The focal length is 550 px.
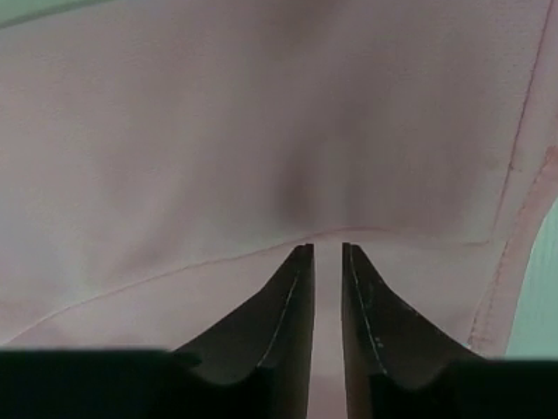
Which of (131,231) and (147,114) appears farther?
(131,231)

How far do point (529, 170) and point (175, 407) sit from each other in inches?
5.33

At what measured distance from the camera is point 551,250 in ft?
0.527

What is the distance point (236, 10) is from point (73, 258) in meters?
0.102

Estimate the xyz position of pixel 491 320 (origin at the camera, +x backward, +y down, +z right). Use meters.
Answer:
(-0.174, 0.036, 0.070)

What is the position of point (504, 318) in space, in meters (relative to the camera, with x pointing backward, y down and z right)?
(-0.174, 0.036, 0.074)

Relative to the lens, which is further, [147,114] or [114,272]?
[114,272]

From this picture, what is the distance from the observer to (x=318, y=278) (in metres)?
0.178

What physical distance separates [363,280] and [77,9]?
10.6 cm

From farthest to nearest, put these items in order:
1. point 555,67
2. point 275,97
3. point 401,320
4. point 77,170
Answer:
point 77,170 → point 275,97 → point 555,67 → point 401,320

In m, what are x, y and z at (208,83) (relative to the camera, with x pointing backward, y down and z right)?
(-0.154, -0.035, -0.019)

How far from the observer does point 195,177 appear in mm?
169

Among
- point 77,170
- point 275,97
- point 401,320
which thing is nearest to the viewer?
point 401,320

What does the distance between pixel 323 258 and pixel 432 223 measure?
36 mm

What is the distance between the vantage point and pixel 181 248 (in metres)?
0.182

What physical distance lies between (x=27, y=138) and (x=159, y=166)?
0.135 ft

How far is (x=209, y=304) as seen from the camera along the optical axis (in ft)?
0.617

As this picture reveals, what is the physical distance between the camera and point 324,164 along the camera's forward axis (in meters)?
0.160

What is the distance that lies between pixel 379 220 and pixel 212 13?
0.076 meters

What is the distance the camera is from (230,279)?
7.21 inches

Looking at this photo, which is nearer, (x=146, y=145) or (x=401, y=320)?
(x=401, y=320)

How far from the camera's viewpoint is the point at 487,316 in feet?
0.570

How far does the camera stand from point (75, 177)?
0.176 metres
